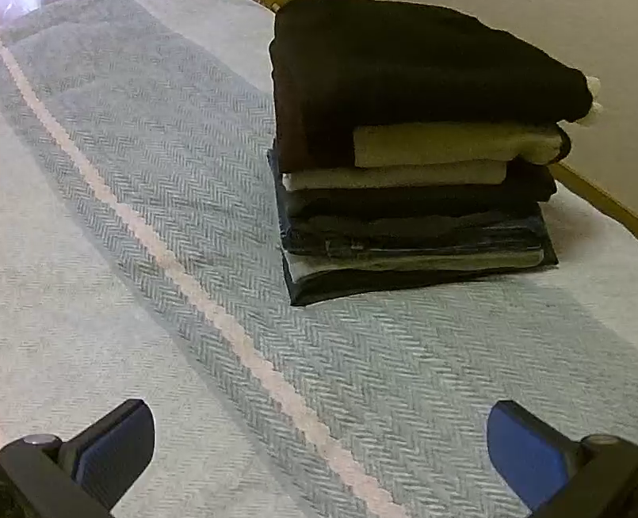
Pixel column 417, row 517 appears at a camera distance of 47.2 centimeters.
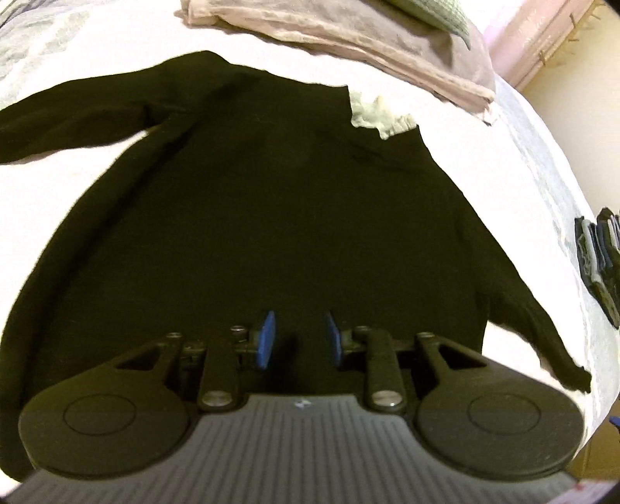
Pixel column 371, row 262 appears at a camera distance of 27.0 centimeters.
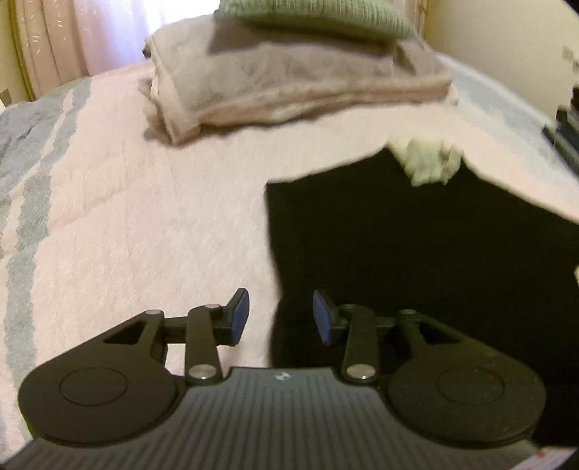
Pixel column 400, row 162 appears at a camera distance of 34.9 centimeters.
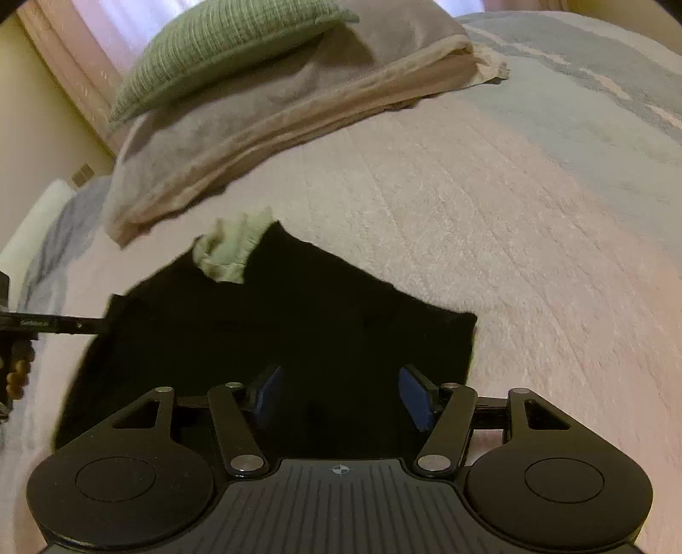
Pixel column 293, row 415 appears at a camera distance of 15.5 centimeters.
